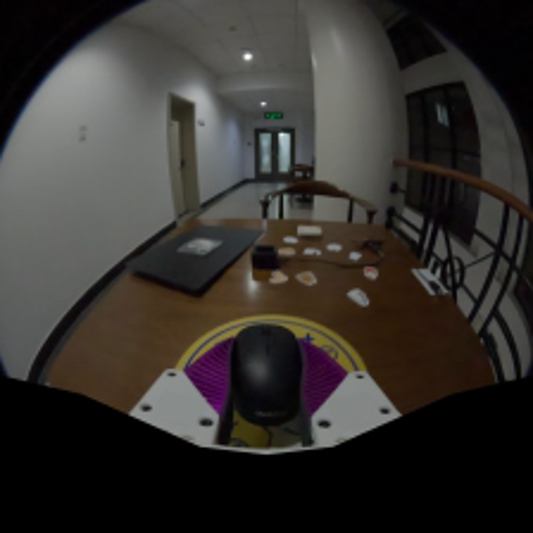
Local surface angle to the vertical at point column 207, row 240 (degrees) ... 86°
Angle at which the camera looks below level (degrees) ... 30°
